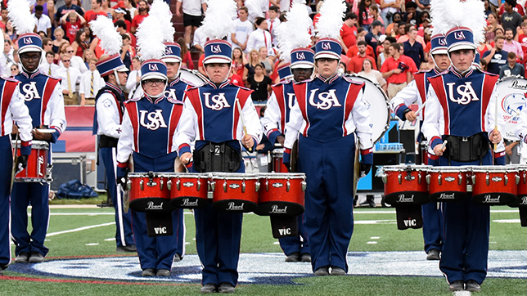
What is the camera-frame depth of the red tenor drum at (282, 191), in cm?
1570.3
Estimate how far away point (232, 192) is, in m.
15.492
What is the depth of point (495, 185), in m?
15.594
